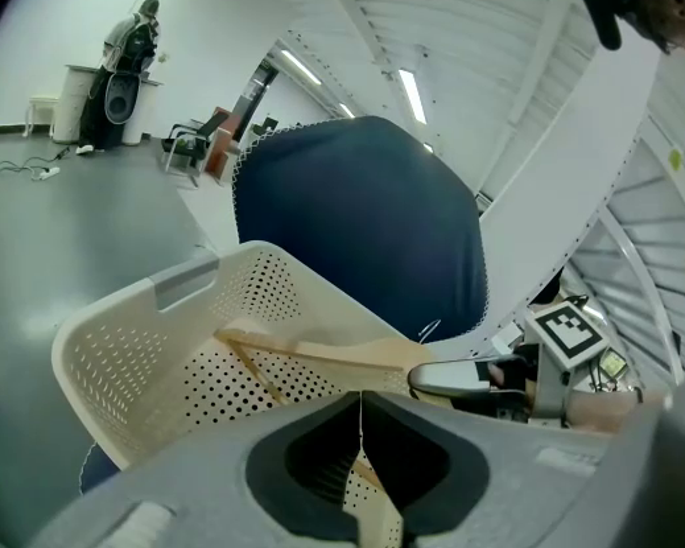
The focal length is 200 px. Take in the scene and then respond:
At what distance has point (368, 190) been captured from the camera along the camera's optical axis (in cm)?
29.0

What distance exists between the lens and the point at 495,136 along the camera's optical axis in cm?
223.2

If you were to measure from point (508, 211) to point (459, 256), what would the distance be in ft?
0.835

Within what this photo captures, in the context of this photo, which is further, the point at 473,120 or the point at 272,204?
the point at 473,120

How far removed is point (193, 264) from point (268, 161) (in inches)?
6.41

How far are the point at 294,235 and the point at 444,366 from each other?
25.2 centimetres

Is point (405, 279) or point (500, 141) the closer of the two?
point (405, 279)

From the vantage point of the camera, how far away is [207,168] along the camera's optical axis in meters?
2.815

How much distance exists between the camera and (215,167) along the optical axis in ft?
9.377

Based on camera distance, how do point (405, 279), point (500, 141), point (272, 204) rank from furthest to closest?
point (500, 141) → point (405, 279) → point (272, 204)

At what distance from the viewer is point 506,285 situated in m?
0.436

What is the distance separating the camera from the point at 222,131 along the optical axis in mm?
2456

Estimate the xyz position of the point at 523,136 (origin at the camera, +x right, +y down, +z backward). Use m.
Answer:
(2.311, -1.917, -1.771)

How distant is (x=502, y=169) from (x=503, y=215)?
4.049 m

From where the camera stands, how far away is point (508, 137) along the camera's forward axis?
1.882 m

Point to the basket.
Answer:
[143,342]

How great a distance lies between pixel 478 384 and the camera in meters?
0.133

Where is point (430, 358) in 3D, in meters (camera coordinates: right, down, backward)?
(0.101, 0.097, -0.202)
